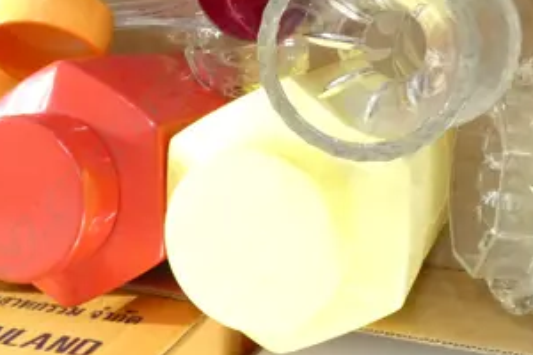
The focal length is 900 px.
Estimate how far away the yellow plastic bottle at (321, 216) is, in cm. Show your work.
Opposite edges: (164, 219), (443, 219)
Real size ≈ 14.9 cm
Size in pixels = 443 - 164 = 279 px
Distance from the camera = focal length × real size / size in pixels = 900 × 14.9 / 279 = 48.1 cm
